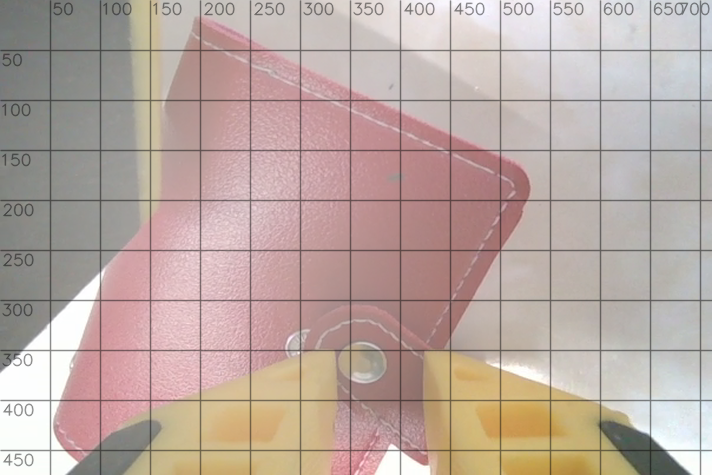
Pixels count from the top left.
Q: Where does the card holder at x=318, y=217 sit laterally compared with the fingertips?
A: left: 1.2 centimetres
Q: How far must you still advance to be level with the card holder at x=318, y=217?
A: 1.3 centimetres
